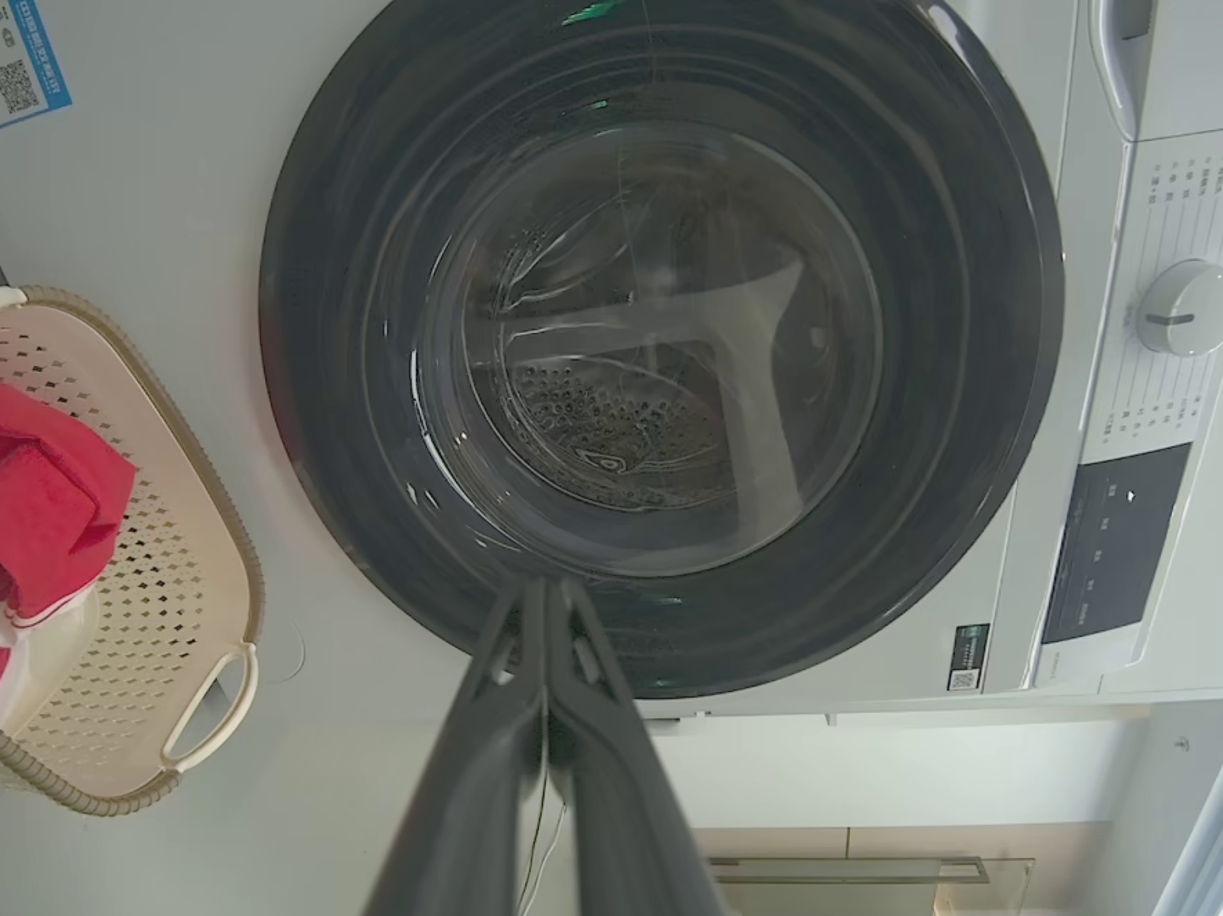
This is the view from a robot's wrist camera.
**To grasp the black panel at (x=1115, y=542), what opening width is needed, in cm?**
6.4

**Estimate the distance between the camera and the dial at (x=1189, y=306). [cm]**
35.3

